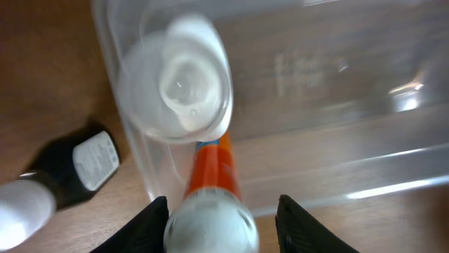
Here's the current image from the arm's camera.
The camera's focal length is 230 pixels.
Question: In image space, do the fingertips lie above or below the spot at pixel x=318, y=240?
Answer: Above.

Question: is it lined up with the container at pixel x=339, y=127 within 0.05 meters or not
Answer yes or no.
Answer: No.

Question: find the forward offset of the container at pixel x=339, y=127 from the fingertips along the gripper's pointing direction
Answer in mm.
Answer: Roughly 128 millimeters.

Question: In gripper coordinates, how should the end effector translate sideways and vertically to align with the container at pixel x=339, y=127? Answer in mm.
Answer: 111 millimeters right; 25 millimeters down.

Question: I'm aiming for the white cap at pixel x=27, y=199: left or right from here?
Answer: Left.

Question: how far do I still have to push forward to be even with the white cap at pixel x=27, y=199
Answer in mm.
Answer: Roughly 18 millimeters.

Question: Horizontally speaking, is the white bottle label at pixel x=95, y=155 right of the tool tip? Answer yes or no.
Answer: No.

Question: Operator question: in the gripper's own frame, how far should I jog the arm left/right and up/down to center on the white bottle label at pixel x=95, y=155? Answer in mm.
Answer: 101 millimeters left; 26 millimeters down.

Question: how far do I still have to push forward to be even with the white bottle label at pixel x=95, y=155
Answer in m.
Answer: Roughly 0.078 meters.

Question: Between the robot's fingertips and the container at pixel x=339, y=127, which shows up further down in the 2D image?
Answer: The robot's fingertips.

